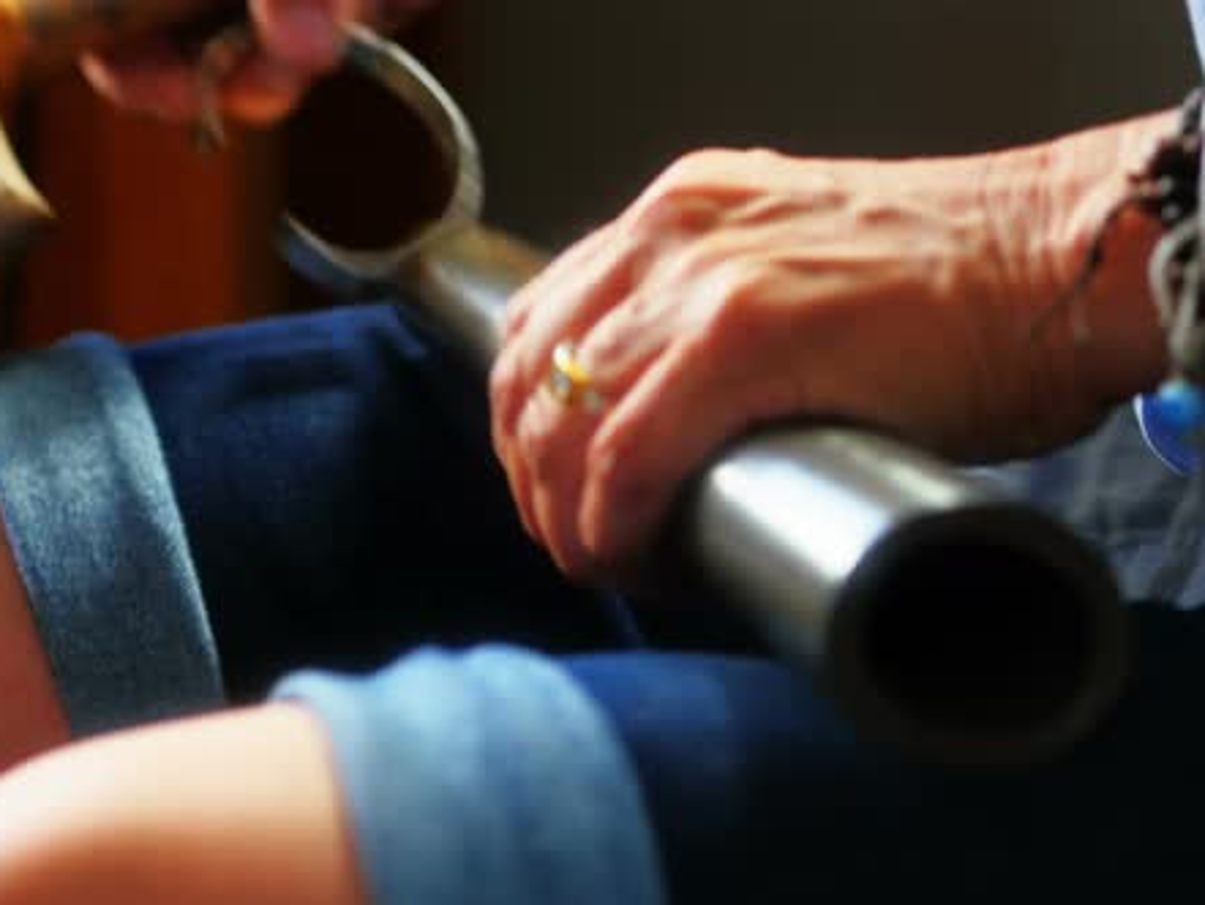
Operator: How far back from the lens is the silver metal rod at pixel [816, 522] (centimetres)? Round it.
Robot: roughly 57 cm
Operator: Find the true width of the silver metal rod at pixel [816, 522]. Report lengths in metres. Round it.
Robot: roughly 0.04 m
